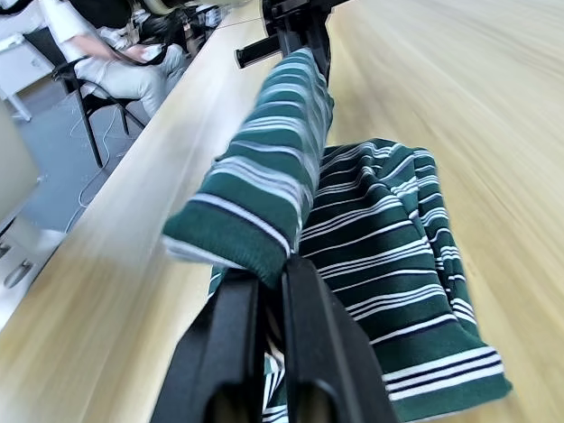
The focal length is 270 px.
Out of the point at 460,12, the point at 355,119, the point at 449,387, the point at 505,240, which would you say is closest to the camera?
the point at 449,387

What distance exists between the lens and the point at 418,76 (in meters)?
0.345

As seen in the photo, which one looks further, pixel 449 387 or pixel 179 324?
pixel 179 324

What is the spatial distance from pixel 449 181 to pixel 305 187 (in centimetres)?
15.9

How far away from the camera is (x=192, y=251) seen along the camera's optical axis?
77 mm

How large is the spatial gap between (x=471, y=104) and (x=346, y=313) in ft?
1.001

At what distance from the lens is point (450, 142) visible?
0.805 ft

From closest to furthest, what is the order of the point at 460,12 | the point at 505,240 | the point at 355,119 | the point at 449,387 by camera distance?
the point at 449,387, the point at 505,240, the point at 355,119, the point at 460,12

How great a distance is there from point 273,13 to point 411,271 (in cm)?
22.0

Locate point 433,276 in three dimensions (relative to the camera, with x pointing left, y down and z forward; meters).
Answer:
(-0.087, 0.038, 0.156)

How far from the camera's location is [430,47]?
39.3cm

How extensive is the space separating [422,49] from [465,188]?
0.289m

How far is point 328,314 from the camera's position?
6.3cm

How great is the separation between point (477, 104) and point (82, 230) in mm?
424

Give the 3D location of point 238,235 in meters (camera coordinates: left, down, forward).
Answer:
(0.012, 0.007, 0.078)

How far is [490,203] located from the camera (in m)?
0.191

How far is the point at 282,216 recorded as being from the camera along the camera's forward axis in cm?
8.9

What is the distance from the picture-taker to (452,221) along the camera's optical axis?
0.188 m

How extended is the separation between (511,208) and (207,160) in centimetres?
29.2

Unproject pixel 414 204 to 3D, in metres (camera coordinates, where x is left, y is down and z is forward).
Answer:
(-0.097, -0.005, 0.200)

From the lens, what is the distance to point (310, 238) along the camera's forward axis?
19.4 cm

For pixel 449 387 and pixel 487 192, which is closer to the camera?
pixel 449 387

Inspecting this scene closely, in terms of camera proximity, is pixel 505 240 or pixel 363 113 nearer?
pixel 505 240
